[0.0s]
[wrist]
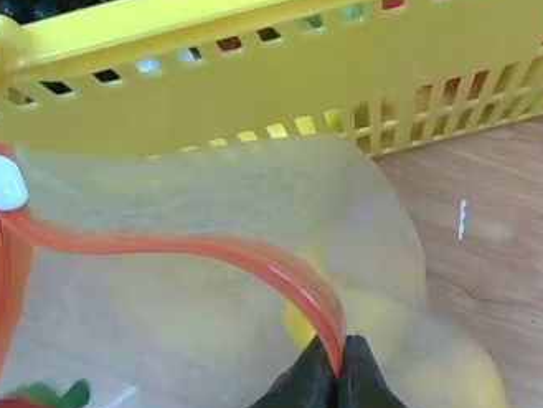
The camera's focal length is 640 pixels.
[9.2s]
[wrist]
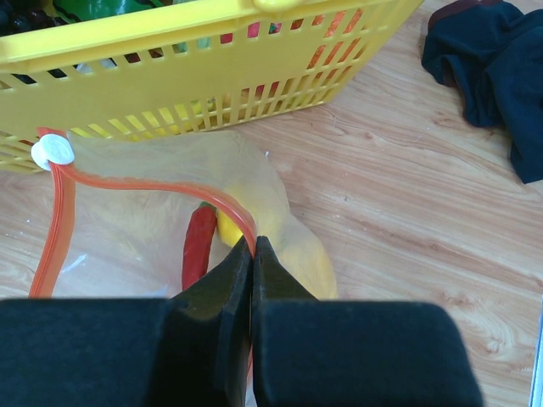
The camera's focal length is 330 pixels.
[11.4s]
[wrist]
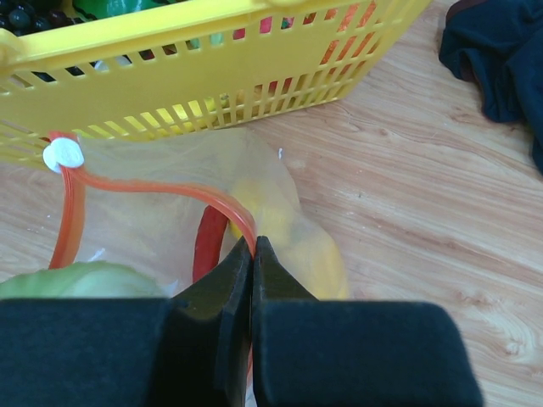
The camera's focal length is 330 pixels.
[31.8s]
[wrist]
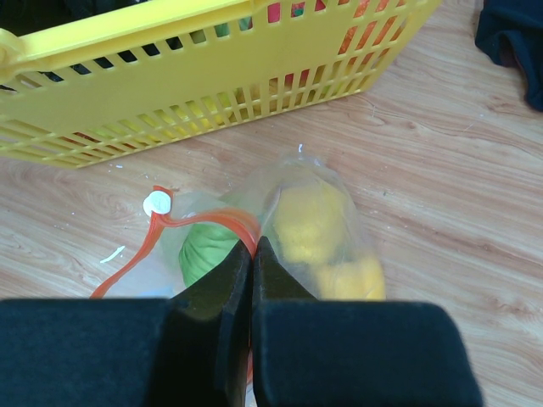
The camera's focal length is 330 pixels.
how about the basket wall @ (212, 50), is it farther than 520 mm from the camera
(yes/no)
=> no
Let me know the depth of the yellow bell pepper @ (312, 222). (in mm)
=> about 302 mm
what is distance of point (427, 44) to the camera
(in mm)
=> about 404 mm
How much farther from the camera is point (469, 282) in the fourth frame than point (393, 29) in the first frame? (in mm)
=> 103 mm
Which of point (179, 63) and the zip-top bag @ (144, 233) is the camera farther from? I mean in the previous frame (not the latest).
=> the zip-top bag @ (144, 233)
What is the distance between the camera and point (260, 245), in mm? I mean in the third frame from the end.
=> about 129 mm
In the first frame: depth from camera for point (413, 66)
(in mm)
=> about 292 mm
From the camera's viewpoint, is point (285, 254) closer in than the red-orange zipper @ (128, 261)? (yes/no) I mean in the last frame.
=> yes
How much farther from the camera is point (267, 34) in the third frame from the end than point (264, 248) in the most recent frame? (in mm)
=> 99 mm
